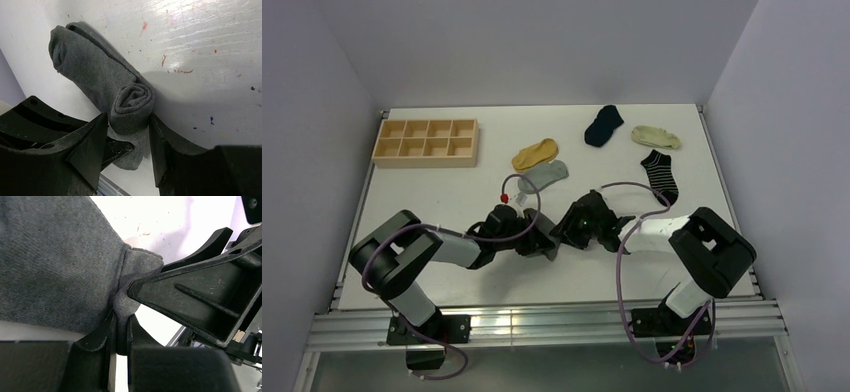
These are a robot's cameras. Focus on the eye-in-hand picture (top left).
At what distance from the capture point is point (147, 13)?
109mm

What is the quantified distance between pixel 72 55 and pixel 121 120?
93 mm

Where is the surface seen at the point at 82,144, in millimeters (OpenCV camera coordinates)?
(-24, 23, 81)

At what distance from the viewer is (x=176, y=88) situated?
4.63 inches

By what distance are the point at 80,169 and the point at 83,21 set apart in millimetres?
138

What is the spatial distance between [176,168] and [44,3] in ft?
0.767

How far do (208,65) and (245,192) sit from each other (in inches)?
3.14

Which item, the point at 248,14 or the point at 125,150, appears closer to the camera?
the point at 248,14

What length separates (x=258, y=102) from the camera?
85 millimetres

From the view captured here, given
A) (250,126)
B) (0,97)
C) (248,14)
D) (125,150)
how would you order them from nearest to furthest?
1. (248,14)
2. (250,126)
3. (125,150)
4. (0,97)

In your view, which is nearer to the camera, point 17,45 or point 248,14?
point 248,14

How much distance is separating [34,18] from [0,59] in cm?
43.3

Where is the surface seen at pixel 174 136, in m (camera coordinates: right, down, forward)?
(0.024, 0.021, 0.091)

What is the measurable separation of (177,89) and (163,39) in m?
0.035

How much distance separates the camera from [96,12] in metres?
0.142

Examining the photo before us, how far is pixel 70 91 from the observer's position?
10.45 inches

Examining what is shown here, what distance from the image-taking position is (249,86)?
0.278 feet

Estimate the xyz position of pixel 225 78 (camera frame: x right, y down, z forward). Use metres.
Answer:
(0.053, -0.011, 0.091)

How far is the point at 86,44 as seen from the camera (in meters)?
0.162

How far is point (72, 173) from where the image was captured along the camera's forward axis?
0.068 metres

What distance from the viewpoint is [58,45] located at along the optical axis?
0.175 meters

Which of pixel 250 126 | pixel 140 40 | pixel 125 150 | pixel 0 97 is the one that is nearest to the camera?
pixel 250 126
